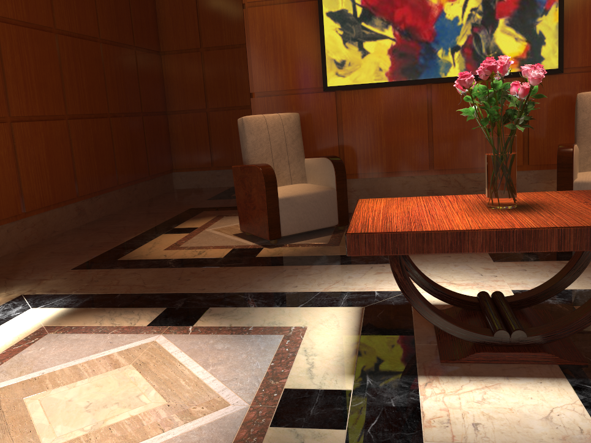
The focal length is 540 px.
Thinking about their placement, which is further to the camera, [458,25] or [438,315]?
[458,25]

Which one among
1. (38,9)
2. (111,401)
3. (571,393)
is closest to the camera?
(571,393)

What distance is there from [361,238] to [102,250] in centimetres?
294

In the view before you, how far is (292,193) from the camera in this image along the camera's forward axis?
13.4ft

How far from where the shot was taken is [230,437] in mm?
1702

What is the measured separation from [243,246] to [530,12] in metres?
3.00

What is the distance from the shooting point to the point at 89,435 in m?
1.77

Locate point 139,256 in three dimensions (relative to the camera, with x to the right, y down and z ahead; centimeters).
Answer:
(-115, 25, 403)

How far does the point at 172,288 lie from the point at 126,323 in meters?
0.53

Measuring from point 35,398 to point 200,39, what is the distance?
598cm

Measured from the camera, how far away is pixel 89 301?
3074 millimetres

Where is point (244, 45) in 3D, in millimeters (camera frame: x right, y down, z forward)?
(-671, -2324, 7071)

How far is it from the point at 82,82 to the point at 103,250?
2.10 meters

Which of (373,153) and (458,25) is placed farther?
(373,153)

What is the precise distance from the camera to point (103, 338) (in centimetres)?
255

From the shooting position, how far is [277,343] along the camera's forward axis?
235cm

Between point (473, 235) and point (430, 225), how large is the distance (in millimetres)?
164

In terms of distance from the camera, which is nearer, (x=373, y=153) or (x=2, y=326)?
(x=2, y=326)

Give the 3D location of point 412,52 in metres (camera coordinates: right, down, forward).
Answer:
(1.00, -1.45, 4.58)

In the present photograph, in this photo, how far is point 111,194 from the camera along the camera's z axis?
602 centimetres

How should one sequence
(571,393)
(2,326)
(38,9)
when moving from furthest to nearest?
1. (38,9)
2. (2,326)
3. (571,393)

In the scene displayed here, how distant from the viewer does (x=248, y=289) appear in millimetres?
3094

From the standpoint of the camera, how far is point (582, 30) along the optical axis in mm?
4375
